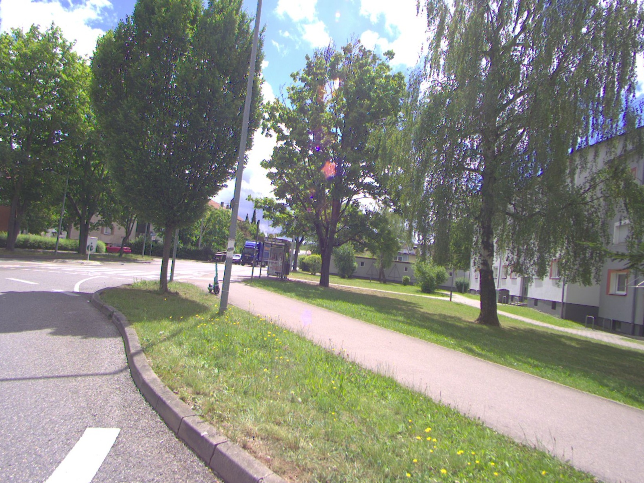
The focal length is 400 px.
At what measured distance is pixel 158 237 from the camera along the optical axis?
223ft

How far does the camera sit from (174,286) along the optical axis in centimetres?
1409

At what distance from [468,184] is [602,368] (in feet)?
24.7

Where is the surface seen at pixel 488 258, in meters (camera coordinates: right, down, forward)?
(6.79, 0.66, 16.58)

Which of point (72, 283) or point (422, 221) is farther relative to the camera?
point (422, 221)

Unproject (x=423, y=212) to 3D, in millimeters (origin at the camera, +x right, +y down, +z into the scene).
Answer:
(4211, -1141, 16842)

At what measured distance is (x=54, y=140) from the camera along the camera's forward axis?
28473mm

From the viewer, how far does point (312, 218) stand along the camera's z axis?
82.5 feet

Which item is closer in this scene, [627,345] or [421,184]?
[421,184]

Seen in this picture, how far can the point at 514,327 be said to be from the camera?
16.9 metres

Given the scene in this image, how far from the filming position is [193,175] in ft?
35.0

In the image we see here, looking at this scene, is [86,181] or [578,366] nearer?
[578,366]

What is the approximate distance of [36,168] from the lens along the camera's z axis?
2600 centimetres

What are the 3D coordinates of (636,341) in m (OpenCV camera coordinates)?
(13.90, 4.25, 18.19)

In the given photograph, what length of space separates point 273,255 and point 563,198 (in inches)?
737

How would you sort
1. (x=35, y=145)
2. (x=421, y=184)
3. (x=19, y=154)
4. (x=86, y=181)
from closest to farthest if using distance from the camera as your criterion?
(x=421, y=184)
(x=19, y=154)
(x=35, y=145)
(x=86, y=181)

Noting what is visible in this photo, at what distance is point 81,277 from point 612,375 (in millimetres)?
17210

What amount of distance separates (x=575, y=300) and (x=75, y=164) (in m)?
37.6

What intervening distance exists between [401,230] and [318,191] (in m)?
26.4

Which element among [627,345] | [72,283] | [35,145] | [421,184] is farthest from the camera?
[35,145]

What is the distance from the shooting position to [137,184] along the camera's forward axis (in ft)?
34.4

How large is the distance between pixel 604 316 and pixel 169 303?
25434 millimetres

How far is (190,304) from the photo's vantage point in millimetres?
9872
